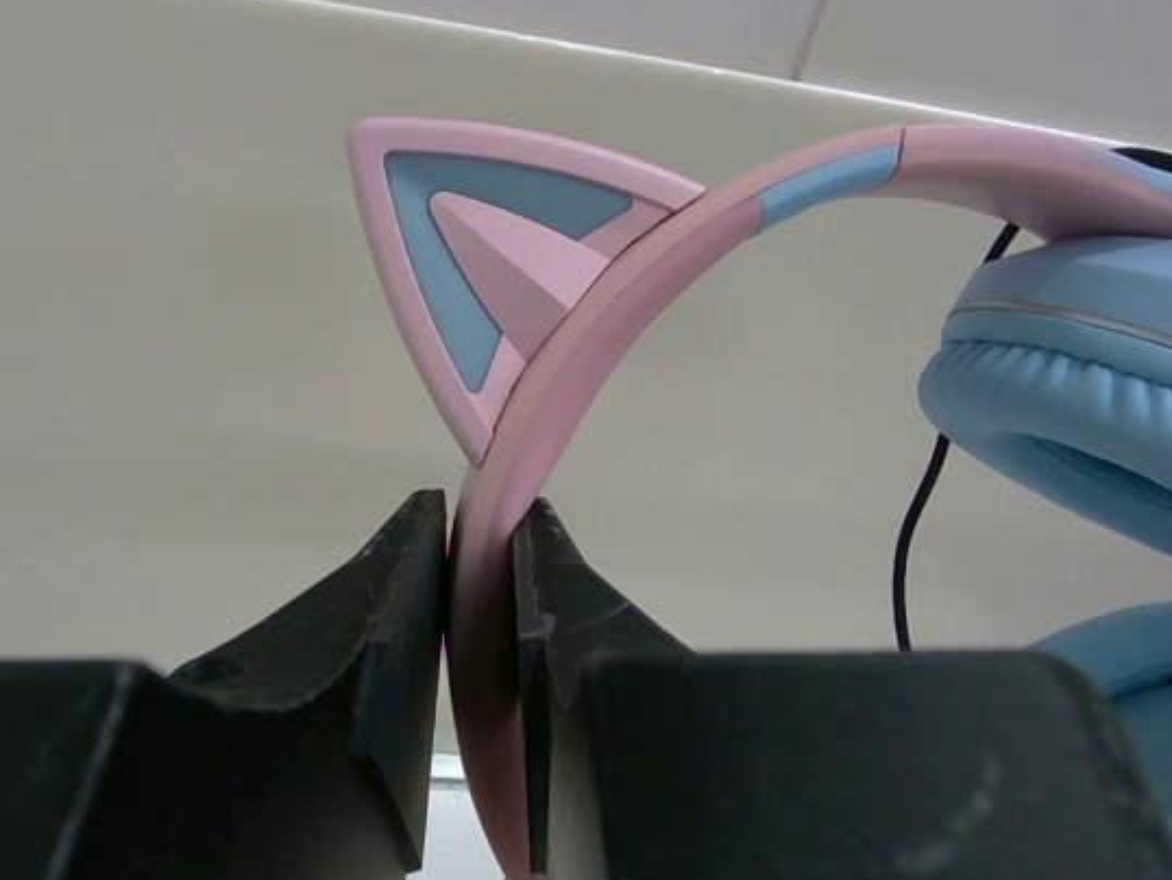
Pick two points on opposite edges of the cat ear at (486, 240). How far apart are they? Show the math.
True span ≈ 4.4 cm
Edge pixels: (353, 130), (569, 309)
Span in the image = √((569 − 353)² + (309 − 130)²) = 281 px
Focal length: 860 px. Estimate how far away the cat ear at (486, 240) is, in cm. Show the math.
Depth = focal length × true span ÷ span in the image = 860 × 4.4 ÷ 281 = 13.5 cm
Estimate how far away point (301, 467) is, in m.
0.501
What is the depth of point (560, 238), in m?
0.135
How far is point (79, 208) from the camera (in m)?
0.398
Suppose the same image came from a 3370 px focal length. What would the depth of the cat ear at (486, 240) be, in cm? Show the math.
Depth = focal length × true span ÷ span in the image = 3370 × 4.4 ÷ 281 = 52.8 cm
